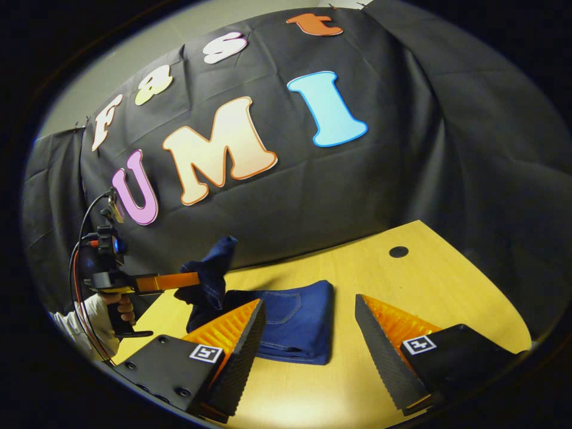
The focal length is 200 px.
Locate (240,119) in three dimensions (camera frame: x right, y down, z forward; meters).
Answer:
(-0.158, -0.354, 0.541)

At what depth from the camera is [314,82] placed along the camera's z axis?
18.46 inches

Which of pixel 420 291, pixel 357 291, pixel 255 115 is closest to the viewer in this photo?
pixel 420 291

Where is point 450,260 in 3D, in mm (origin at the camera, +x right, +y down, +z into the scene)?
(401, 128, 320)

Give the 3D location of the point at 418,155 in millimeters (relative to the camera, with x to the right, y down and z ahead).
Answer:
(440, -234, 495)

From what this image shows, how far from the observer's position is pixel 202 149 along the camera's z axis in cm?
57.3

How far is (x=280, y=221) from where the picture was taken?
0.63 metres

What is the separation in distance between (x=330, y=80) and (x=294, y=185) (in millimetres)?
428

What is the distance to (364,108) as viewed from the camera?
0.47m

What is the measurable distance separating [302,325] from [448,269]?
0.36 m

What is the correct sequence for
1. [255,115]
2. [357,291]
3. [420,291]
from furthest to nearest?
[255,115]
[357,291]
[420,291]

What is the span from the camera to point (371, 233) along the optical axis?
61.2 centimetres

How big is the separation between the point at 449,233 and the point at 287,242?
2.196 ft

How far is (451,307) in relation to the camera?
0.687 feet

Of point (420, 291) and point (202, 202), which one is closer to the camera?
point (420, 291)

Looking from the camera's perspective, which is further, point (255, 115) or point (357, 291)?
point (255, 115)

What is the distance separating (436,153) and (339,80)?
442 millimetres

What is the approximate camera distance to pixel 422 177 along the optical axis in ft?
1.72

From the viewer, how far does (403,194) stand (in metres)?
0.55

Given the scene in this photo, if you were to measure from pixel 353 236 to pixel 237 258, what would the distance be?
45.3cm

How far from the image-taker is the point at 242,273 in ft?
2.36

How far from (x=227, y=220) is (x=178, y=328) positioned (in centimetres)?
51.3
